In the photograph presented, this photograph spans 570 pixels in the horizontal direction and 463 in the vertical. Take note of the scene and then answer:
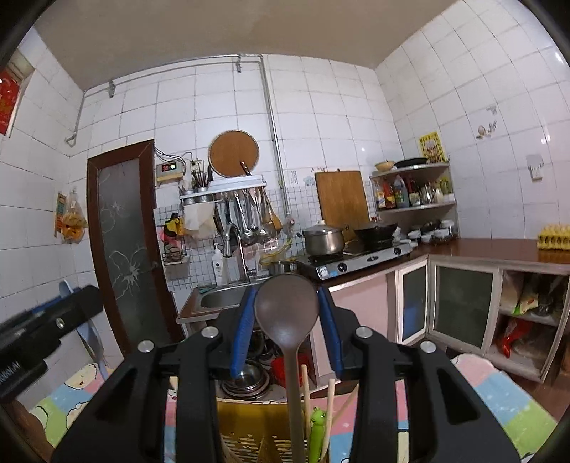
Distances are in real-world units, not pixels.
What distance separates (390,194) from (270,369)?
1639 millimetres

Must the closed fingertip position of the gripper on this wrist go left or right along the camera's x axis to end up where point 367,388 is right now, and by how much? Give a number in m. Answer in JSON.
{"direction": "right", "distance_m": 0.024}

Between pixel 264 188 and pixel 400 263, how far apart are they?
3.432 feet

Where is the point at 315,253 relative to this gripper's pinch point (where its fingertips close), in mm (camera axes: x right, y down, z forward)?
(169, 80, 1143)

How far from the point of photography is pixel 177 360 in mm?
65

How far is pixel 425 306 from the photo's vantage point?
1266 mm

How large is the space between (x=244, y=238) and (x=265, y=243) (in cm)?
16.9

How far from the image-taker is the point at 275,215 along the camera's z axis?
1523mm

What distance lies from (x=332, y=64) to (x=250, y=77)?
3.042 ft

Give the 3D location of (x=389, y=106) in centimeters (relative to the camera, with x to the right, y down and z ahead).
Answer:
(112.9, -139.0, 191.2)

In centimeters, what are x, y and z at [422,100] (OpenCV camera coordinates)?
(128.0, -124.3, 147.4)

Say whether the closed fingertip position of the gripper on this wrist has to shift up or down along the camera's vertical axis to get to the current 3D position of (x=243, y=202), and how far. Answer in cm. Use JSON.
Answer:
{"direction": "up", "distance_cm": 25.0}

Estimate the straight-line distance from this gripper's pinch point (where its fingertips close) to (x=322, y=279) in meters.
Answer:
1.01

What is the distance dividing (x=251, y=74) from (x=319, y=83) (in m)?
0.64

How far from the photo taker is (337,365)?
67 millimetres

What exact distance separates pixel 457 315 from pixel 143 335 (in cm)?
227.0

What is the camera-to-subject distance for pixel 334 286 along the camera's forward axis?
1.05 metres

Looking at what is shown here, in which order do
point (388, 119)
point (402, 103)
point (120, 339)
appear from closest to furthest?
point (120, 339) < point (402, 103) < point (388, 119)

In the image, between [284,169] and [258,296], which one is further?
[284,169]

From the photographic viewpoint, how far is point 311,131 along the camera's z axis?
65.45 inches

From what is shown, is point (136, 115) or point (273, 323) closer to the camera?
point (273, 323)

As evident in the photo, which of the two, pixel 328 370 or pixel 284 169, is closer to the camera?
pixel 328 370

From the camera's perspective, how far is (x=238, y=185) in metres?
1.44

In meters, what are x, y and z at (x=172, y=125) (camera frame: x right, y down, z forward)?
(-0.865, -0.827, 1.367)

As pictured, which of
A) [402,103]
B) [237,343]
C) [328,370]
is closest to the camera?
[237,343]

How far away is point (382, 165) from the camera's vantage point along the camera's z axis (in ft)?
5.42

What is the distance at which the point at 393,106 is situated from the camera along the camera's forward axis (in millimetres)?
1855
